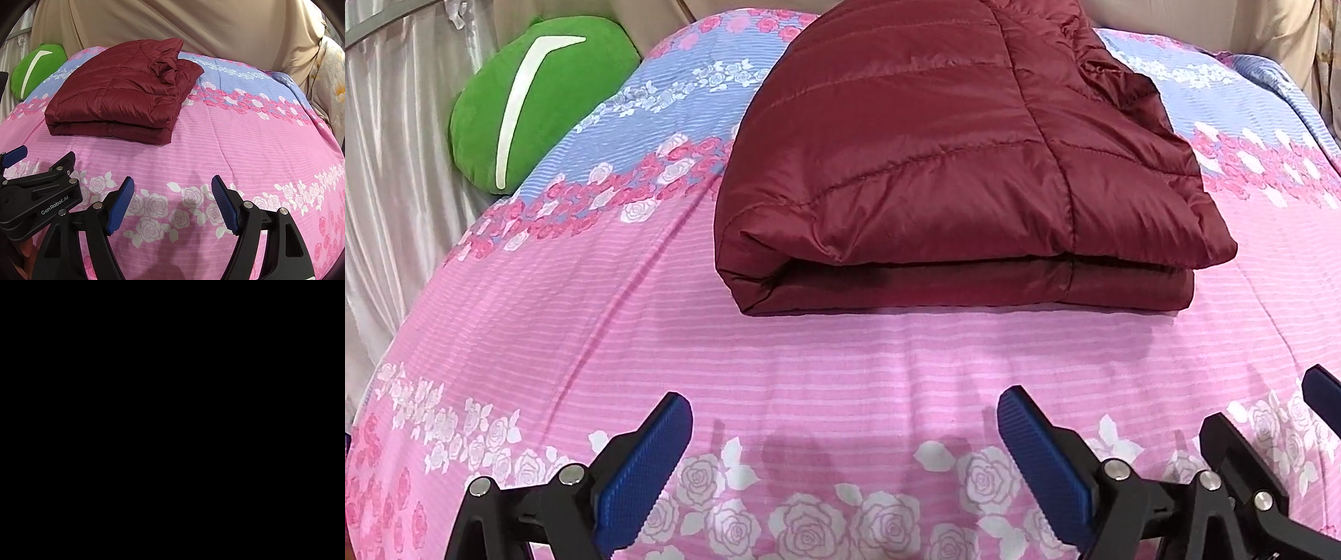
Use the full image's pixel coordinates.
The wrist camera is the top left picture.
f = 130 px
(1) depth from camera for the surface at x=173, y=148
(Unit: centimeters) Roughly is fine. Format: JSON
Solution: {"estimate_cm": 16}
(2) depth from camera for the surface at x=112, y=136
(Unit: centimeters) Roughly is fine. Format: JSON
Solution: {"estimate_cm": 17}
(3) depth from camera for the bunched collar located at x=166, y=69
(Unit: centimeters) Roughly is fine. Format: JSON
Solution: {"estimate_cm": 18}
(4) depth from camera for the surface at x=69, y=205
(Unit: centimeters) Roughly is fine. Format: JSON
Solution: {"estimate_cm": 6}
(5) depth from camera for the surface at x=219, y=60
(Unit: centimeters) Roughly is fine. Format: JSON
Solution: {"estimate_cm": 47}
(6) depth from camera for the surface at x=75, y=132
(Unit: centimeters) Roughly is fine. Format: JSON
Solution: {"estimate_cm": 16}
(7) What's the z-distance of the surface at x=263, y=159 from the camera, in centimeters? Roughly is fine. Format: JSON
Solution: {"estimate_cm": 16}
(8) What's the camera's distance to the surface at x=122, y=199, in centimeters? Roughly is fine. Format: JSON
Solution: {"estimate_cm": 9}
